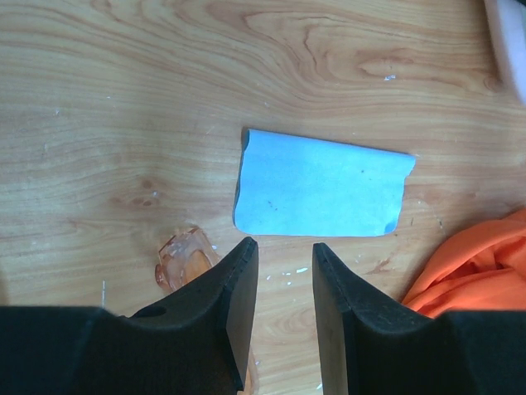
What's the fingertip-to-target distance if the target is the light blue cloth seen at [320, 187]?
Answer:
11.0 cm.
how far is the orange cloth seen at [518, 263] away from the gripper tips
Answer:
27.5 cm.
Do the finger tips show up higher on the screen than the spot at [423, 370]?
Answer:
Yes.
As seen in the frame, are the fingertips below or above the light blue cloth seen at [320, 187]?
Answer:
Below.
